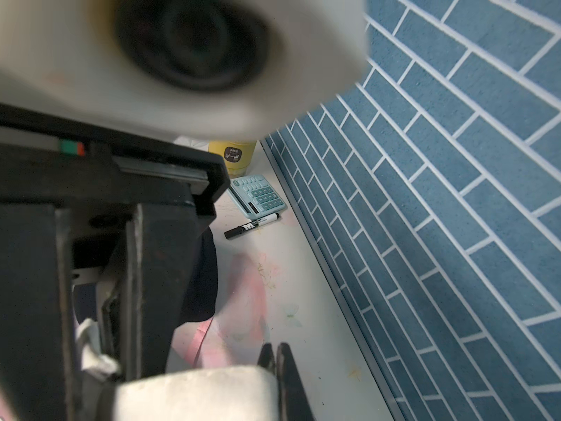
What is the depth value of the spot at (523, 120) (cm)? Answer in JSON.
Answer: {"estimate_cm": 28.5}
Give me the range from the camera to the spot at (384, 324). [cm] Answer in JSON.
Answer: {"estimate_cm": 46.4}
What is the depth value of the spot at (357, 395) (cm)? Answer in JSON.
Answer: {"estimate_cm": 43.5}
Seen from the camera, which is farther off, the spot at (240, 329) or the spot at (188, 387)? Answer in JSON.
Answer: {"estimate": "spot at (240, 329)"}
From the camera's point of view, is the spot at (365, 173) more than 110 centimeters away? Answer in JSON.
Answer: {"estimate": false}
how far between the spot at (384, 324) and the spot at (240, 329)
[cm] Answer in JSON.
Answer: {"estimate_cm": 27.7}
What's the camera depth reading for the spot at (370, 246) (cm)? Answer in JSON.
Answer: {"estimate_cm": 47.7}
